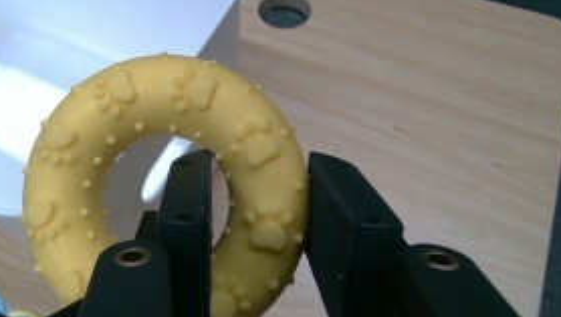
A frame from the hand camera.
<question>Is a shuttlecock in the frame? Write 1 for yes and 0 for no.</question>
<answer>0</answer>
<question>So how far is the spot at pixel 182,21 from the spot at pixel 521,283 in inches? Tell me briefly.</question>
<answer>Just about 11.3 inches.</answer>
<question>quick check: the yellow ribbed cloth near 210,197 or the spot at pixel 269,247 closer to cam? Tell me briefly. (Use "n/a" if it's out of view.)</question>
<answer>n/a</answer>
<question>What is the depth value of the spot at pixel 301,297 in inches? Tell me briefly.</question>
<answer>Looks like 11.5 inches.</answer>
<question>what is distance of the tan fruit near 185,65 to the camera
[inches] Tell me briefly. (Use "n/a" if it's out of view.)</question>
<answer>n/a</answer>
